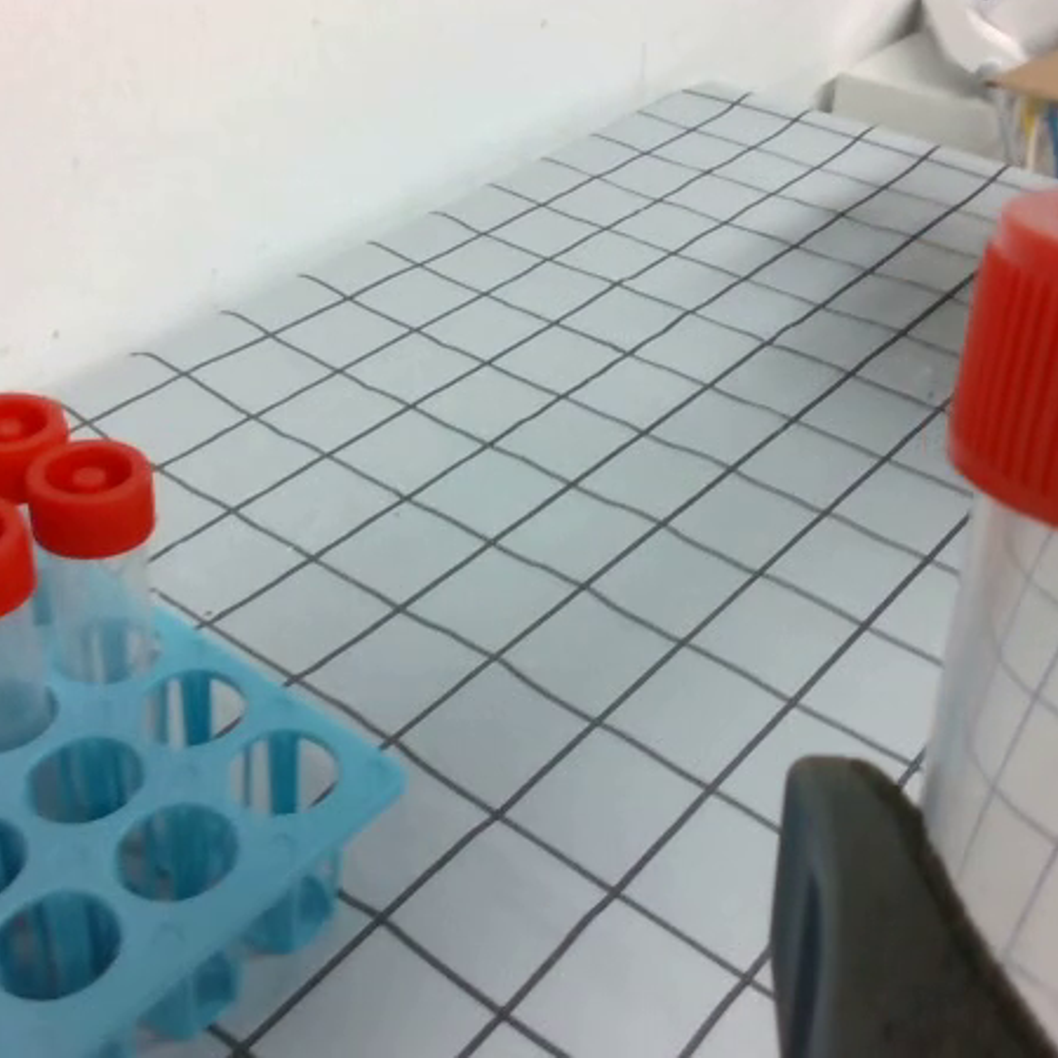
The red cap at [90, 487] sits 35.7 centimetres from the camera.
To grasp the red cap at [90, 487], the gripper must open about 2.9 centimetres.
